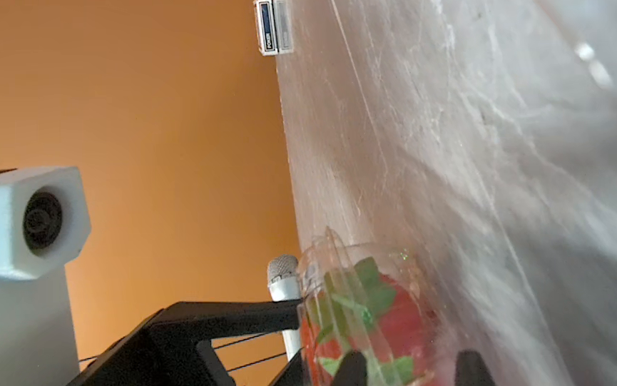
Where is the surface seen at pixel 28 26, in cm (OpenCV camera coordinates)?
(-34.9, -20.5, 68.0)

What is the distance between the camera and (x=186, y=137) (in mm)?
728

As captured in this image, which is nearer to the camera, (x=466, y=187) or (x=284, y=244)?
(x=466, y=187)

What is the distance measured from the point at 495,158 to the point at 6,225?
15.9cm

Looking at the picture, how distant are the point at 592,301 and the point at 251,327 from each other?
0.16 metres

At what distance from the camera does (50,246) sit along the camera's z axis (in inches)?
7.94

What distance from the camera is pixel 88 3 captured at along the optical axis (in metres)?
0.68

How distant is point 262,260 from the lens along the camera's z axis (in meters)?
0.77

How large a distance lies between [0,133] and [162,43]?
217 millimetres

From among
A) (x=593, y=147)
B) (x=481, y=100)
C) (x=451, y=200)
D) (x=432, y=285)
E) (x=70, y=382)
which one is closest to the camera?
(x=593, y=147)

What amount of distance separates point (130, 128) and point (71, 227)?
0.54m

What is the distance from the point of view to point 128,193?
0.73m

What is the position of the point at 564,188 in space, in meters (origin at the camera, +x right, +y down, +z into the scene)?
(0.045, 0.000, 0.079)

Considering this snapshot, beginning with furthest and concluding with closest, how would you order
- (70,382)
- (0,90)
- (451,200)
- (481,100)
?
1. (0,90)
2. (70,382)
3. (451,200)
4. (481,100)

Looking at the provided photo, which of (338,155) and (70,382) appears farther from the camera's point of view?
(338,155)

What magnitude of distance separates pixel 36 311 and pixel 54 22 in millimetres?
581

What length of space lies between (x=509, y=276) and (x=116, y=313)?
28.60 inches

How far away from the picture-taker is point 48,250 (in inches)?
7.88

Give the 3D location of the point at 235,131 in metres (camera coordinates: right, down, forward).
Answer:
(-0.101, -0.087, 0.734)

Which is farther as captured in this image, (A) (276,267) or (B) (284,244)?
(B) (284,244)

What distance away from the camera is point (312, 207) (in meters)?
0.48

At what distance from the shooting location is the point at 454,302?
0.14m

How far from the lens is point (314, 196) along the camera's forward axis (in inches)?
17.71
